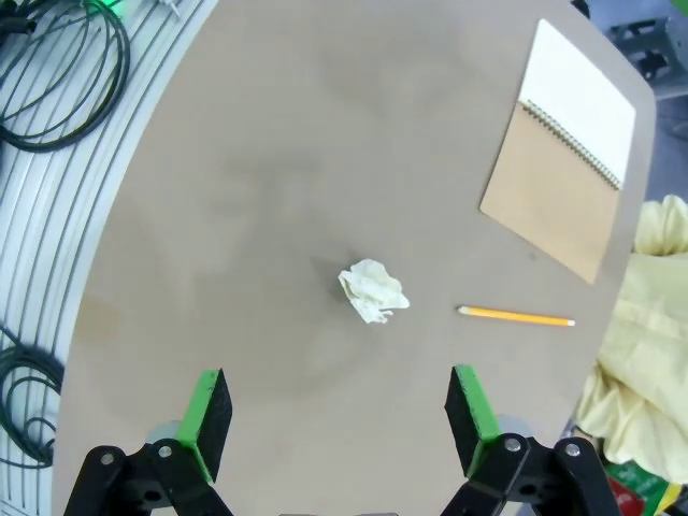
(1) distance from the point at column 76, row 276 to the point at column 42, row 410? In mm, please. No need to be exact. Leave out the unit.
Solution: 214
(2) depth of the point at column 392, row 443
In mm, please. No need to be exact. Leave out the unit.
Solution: 381
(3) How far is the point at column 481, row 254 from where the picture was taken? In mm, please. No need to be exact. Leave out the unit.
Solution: 384
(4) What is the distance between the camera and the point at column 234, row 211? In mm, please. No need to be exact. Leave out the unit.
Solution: 320
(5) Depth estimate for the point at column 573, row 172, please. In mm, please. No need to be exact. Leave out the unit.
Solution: 409
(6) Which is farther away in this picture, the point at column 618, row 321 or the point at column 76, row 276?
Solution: point at column 618, row 321
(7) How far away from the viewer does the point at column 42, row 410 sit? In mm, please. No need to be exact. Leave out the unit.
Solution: 408
